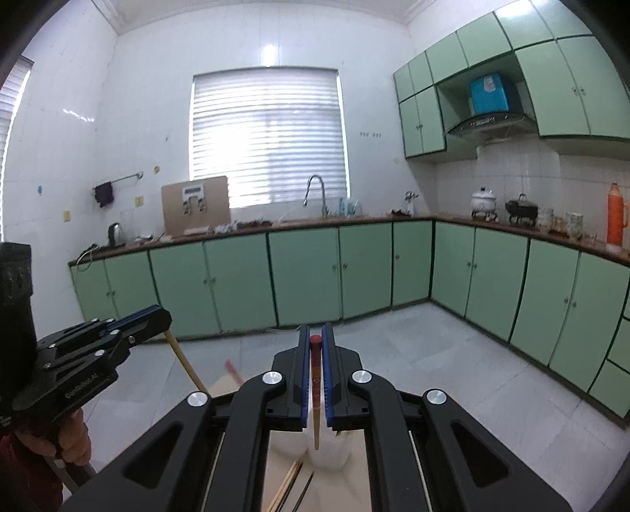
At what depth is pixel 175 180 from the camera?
1.802 meters

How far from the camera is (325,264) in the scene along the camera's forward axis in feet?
5.631

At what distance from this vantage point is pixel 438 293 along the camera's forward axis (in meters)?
1.945

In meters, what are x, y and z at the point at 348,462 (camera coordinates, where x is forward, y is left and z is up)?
(0.325, -0.060, -0.347)

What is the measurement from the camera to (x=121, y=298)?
4.686ft

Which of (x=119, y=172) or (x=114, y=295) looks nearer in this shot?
(x=114, y=295)

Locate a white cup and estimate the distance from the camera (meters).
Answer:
(330, 452), 0.291 meters

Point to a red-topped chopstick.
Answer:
(315, 394)

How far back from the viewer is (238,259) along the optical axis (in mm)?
1587

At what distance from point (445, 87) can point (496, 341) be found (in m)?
2.151

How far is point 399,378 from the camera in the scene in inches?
46.71

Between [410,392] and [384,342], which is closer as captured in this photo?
[410,392]

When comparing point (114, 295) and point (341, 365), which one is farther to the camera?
point (114, 295)

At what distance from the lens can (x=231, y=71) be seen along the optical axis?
1.657m

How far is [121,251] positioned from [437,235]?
8.344 feet

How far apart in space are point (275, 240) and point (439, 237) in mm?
1353

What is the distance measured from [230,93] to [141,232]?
61.21 inches

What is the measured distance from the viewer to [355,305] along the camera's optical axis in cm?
186.2

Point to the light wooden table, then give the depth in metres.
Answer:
[274,473], 0.306 metres

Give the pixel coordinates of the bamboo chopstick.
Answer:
(187, 364)

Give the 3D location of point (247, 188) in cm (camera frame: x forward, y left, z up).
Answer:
(200.2, 59.9, 70.9)
